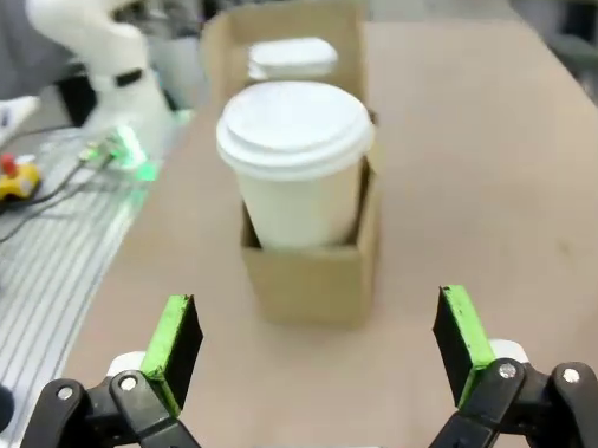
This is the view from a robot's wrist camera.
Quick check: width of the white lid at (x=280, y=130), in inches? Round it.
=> I'd put it at 4 inches.
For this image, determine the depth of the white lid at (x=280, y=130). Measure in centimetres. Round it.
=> 23 centimetres.
